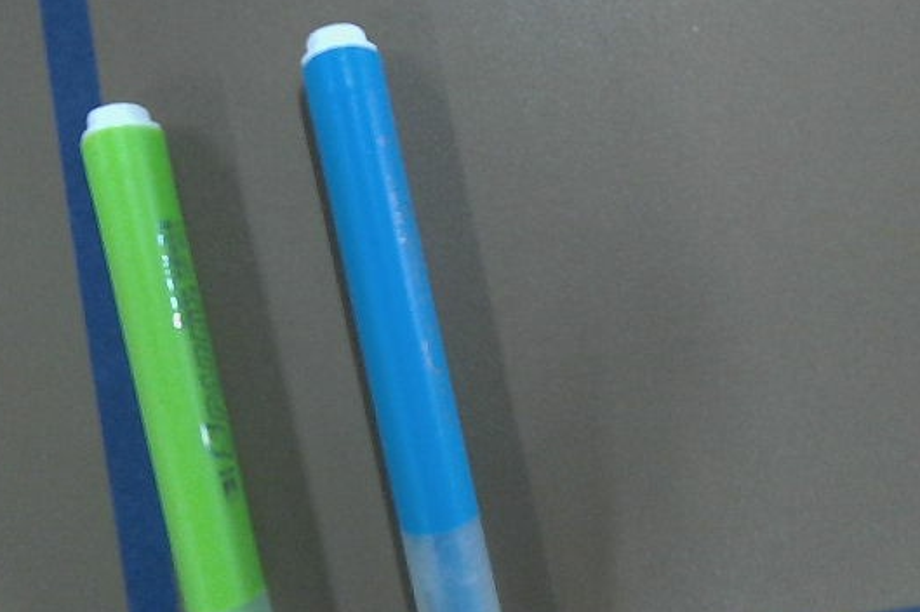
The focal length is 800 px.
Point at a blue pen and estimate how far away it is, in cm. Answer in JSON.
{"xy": [345, 79], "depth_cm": 15.2}
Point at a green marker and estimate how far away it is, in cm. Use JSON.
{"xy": [225, 598], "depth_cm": 14.7}
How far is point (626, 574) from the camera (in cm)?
16.0
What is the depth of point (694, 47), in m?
0.166
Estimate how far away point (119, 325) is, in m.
0.164
